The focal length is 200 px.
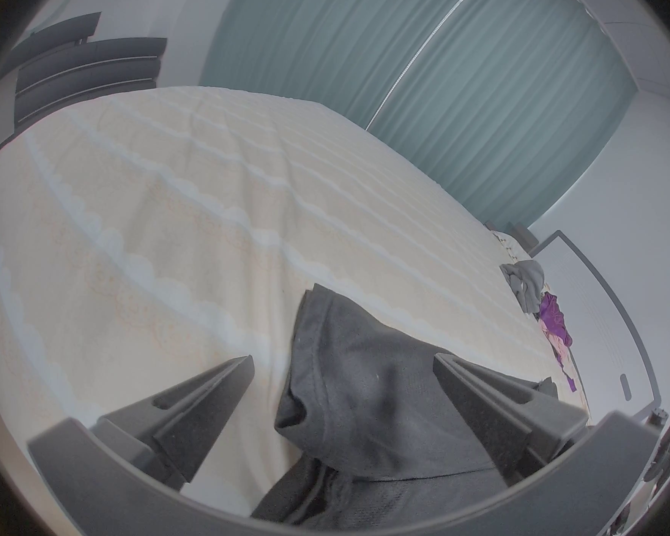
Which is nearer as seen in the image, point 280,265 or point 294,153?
point 280,265

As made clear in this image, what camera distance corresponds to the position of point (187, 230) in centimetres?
11.9

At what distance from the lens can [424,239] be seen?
0.329 metres

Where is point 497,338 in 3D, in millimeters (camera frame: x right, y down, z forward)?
(262, 117, 250)

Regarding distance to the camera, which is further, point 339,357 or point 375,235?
point 375,235

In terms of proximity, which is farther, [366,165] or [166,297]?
[366,165]

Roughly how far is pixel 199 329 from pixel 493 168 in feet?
6.078

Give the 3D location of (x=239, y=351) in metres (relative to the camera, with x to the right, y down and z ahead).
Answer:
(-0.052, 0.045, 0.096)

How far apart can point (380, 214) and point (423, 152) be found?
1.336m

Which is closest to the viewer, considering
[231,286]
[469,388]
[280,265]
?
[469,388]

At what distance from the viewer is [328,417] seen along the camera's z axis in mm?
84

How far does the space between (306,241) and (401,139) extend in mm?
1458

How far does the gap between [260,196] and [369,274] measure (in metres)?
0.132

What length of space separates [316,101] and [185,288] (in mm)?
1618

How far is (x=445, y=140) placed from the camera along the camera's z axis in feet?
3.721

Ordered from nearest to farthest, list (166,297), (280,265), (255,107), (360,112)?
(166,297)
(280,265)
(255,107)
(360,112)

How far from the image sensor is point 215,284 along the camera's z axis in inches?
4.34

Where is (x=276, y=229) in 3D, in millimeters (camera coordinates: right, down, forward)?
(-50, -33, 163)

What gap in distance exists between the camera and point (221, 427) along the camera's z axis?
0.060 meters

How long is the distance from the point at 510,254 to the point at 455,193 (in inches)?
25.52

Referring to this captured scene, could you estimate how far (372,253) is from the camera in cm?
21.6

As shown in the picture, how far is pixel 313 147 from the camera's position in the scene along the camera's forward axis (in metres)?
0.339

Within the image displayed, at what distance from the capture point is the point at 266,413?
83mm
